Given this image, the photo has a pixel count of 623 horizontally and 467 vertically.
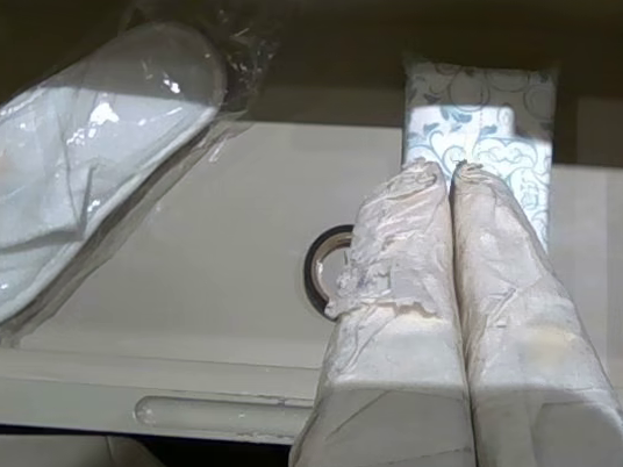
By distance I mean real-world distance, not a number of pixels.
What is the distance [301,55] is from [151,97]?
0.371 feet

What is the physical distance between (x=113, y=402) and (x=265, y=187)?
22.8 centimetres

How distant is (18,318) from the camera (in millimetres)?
520

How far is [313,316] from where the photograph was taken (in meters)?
0.514

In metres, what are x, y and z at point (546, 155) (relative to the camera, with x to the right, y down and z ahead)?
(0.158, -0.052, 0.490)

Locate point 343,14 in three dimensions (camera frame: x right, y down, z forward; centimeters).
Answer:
(2.5, -16.0, 55.0)

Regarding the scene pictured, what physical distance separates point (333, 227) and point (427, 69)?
0.418 ft

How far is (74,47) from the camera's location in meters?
0.576

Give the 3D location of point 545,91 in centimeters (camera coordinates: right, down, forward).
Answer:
(16.1, -9.7, 50.2)

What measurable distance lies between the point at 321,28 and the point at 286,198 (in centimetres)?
13.3

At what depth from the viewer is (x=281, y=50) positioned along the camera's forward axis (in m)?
0.565

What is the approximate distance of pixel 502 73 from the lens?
50.6cm

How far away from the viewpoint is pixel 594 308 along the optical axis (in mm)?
495

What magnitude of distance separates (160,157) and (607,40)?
33.1cm

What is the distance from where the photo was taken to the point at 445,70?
0.512 meters

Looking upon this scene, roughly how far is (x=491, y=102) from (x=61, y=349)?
33.5 centimetres

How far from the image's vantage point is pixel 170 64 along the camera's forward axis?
54.2 centimetres

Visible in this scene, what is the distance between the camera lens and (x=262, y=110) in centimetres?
55.6
